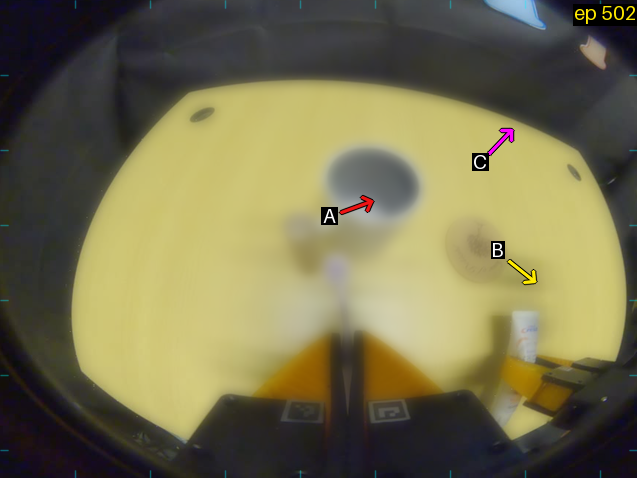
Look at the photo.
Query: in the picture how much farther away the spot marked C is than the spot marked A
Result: Roughly 9.4 cm
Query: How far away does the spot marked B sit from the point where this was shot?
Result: Roughly 23.0 cm
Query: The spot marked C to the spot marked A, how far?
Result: Roughly 47.8 cm
